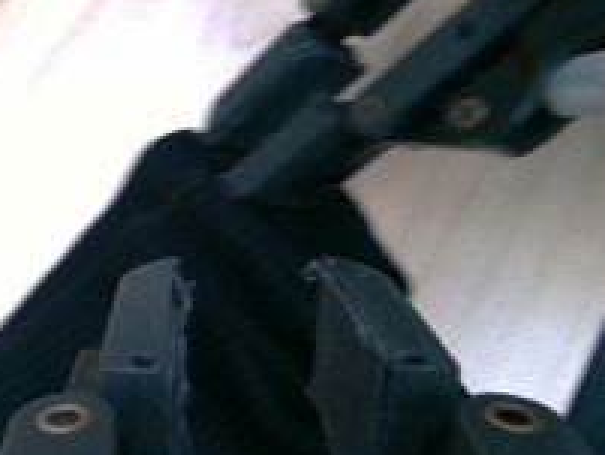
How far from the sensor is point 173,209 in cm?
16.8

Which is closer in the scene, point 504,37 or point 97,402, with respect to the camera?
point 97,402

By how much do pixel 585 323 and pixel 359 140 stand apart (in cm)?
9.8

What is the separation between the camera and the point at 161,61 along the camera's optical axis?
194 mm

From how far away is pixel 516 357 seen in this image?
0.196m

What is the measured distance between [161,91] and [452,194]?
92mm

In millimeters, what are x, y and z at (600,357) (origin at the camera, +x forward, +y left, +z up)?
(265, -110, -49)

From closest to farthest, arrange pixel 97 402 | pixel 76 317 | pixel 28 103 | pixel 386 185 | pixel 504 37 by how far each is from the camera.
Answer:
pixel 97 402 → pixel 504 37 → pixel 76 317 → pixel 28 103 → pixel 386 185

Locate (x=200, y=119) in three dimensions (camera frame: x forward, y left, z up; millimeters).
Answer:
(192, 30, 32)

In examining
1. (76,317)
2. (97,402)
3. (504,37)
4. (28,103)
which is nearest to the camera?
(97,402)

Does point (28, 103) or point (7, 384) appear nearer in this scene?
point (7, 384)

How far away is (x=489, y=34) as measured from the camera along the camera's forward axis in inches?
5.06

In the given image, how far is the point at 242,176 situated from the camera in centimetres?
16.6

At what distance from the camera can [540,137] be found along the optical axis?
0.132 metres

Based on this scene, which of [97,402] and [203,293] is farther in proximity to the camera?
[203,293]

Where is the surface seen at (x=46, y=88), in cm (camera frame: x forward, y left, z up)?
(18.1, 7.3, 4.0)

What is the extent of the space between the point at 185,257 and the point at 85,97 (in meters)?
0.059

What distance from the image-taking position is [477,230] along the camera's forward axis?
0.672 ft

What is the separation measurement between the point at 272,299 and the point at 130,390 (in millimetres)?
90

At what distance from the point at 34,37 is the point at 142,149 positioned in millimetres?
50

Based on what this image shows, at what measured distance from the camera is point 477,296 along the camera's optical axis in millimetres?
198

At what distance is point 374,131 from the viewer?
0.146m
